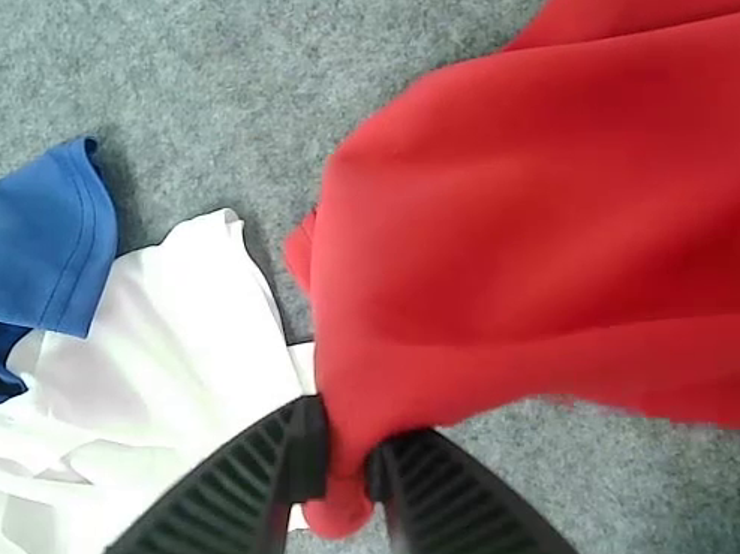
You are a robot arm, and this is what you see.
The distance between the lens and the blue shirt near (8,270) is 254 mm.
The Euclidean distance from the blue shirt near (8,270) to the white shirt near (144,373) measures 62 mm.
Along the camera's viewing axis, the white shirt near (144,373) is 267 mm out.
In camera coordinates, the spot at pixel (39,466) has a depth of 234 mm.
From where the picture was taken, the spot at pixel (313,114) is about 281 mm away.
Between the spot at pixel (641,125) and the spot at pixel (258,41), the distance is 165 mm.
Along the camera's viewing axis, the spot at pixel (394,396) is 134 mm out.
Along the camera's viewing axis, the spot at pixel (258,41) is 285 mm out.
